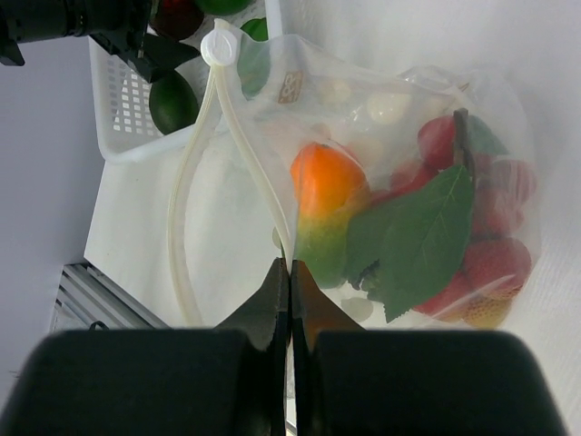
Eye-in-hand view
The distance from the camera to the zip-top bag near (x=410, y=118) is 278 millimetres.
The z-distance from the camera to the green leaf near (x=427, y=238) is 206 millimetres.
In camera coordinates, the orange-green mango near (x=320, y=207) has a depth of 225 millimetres.
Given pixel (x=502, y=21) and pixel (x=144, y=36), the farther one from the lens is pixel (x=144, y=36).
